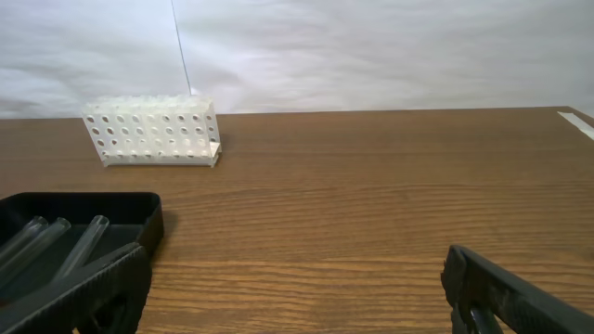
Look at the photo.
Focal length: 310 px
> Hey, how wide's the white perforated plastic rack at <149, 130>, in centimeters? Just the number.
10.1
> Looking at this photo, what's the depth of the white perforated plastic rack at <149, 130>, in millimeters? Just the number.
442
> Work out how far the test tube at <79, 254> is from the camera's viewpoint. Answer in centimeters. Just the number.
31.5
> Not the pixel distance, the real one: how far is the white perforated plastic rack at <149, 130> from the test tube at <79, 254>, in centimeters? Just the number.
19.5
